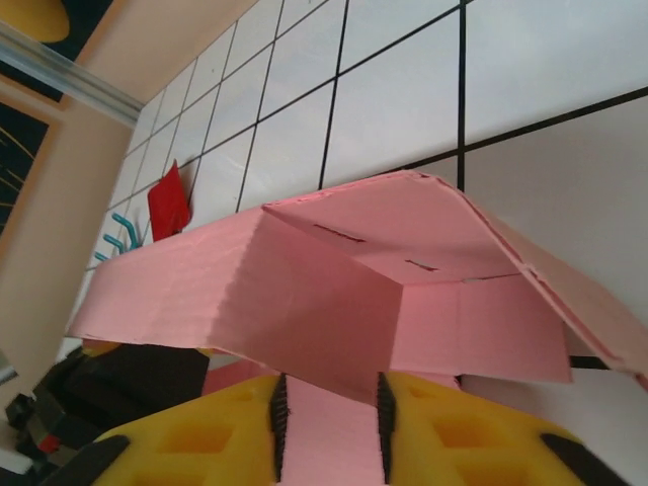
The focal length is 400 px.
What's the distance to the point at <188, 396> from the camera position? [mm] No need to be exact. Digits only. Answer: 205
Please report the distance between the lens and the point at <252, 136>. [mm] No need to be exact. Digits only. Answer: 365
how much farther is the point at <213, 191> compared to the point at <560, 377>
[mm] No need to be exact. Digits only. Answer: 249
Say the depth of the point at <529, 295>. [mm] No need to be exact. Digits only. Answer: 148
What's the 3D distance the point at <197, 56> to the point at <188, 396>? [mm] No need to be exact. Digits only. Answer: 526
how far is it the point at <560, 377> to the point at <252, 136>
[mm] No need to be exact. Digits only. Answer: 309
